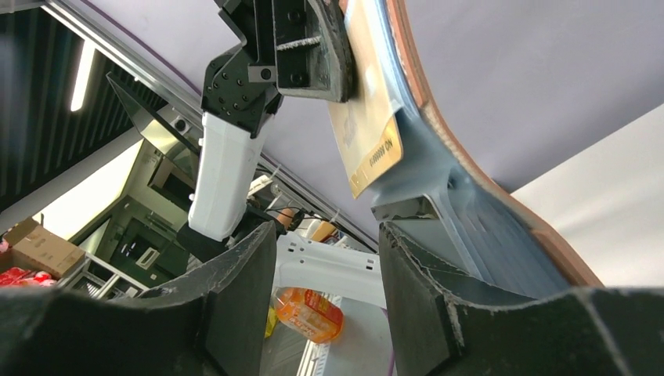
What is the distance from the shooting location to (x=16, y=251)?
8.999 ft

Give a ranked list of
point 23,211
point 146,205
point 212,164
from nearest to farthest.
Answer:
point 212,164 < point 23,211 < point 146,205

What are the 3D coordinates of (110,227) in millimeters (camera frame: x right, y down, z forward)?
(-3038, 530, 4647)

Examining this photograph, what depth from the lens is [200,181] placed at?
37.0cm

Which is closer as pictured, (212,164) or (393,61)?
(393,61)

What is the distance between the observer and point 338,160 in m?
0.72

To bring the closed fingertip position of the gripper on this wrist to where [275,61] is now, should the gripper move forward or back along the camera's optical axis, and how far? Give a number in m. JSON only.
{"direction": "forward", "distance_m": 0.048}

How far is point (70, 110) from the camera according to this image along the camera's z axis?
3.22 metres

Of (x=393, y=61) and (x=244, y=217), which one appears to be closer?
(x=393, y=61)

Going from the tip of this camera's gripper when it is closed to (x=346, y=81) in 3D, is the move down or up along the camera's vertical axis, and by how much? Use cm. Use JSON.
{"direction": "up", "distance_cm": 5.4}

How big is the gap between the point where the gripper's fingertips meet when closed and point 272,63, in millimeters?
107

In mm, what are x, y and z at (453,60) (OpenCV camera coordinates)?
(202, -211, 552)

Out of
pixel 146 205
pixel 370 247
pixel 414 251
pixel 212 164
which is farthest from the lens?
pixel 146 205

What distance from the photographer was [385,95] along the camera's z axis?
9.6 cm

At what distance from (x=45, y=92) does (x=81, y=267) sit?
1.56 metres

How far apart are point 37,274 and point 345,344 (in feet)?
10.59

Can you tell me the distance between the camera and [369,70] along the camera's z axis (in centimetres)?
10.6

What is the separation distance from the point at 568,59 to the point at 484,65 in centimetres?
11.7

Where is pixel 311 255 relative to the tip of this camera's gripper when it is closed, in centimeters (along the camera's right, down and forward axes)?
(-2.3, 6.9, 29.0)

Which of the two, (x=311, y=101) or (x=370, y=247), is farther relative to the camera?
(x=370, y=247)

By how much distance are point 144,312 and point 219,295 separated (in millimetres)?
29

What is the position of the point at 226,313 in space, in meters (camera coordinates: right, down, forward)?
(-0.024, 0.028, 0.077)

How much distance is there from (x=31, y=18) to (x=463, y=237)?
11.143ft

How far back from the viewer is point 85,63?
3.02m

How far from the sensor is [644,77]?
494 millimetres

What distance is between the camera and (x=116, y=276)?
3.27 metres

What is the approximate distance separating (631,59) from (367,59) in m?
0.59
